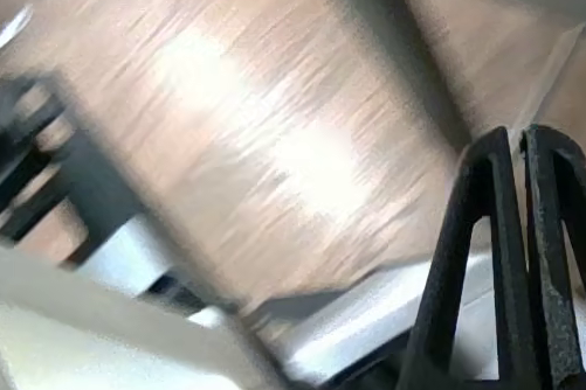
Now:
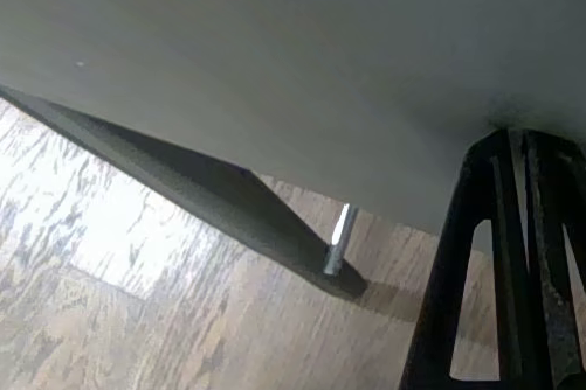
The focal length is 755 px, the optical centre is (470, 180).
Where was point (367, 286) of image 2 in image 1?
hidden
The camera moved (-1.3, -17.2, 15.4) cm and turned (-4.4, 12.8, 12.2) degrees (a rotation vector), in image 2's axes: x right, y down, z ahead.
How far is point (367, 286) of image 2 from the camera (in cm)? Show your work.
In image 1: hidden, so can't triangulate
Depth by eye: about 81.7 cm
